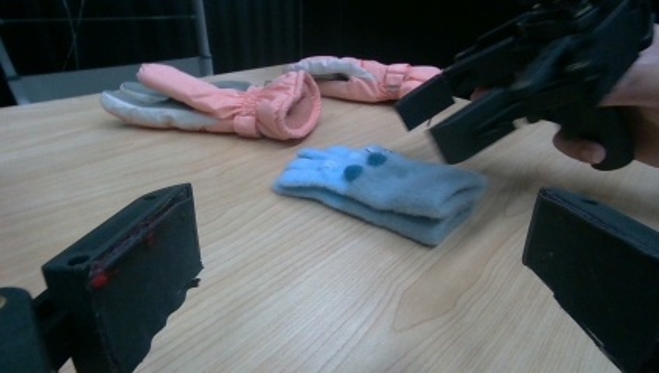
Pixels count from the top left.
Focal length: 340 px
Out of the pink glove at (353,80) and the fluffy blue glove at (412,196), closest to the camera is the fluffy blue glove.
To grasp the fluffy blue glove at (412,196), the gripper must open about 0.050 m.
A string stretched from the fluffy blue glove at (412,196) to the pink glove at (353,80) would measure 0.257 m.
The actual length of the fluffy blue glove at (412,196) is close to 0.131 m.
